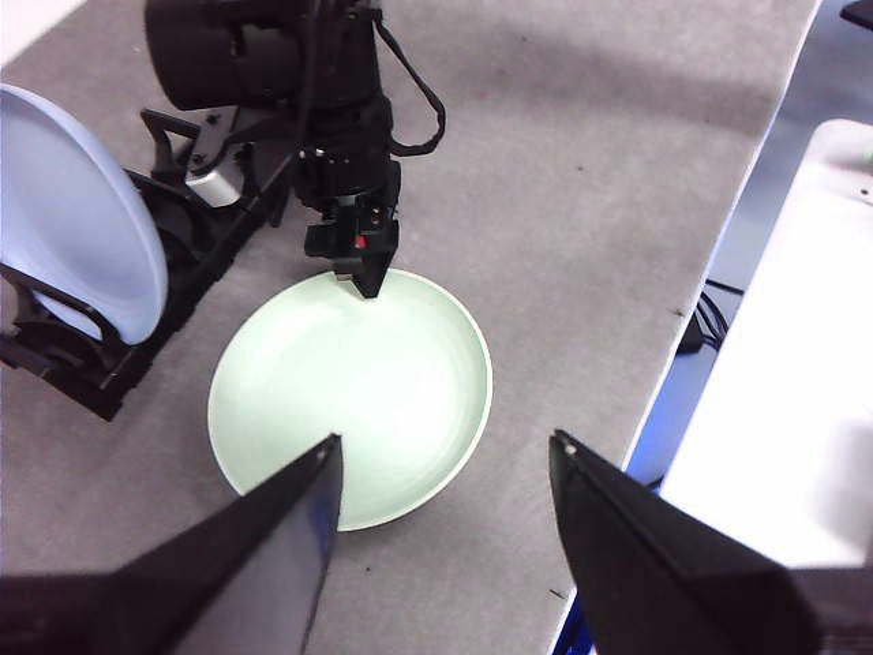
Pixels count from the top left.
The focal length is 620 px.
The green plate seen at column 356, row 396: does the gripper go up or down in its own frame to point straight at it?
down
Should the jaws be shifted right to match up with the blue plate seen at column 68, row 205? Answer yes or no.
no
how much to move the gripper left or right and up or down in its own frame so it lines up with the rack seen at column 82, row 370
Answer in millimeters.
274 mm to the left and 122 mm down
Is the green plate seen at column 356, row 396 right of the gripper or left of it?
left
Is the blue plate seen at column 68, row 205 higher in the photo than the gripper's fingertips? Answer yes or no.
yes
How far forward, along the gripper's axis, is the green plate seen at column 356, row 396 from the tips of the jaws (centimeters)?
29.3 cm
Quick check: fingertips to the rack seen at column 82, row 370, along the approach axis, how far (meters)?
0.313 m
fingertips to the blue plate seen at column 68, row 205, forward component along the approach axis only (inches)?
13.3 in
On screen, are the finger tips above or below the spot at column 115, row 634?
above
